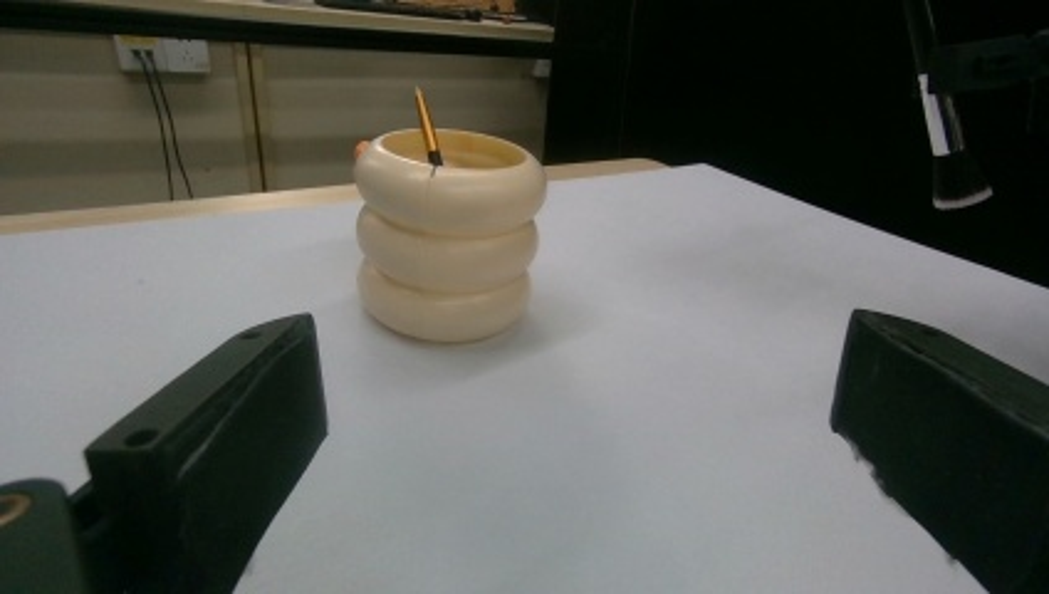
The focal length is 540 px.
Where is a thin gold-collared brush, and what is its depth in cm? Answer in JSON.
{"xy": [426, 129], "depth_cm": 30.9}
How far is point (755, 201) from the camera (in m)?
0.61
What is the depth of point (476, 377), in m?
0.28
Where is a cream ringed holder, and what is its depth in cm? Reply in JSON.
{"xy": [451, 236], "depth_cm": 26.6}
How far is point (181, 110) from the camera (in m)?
1.25
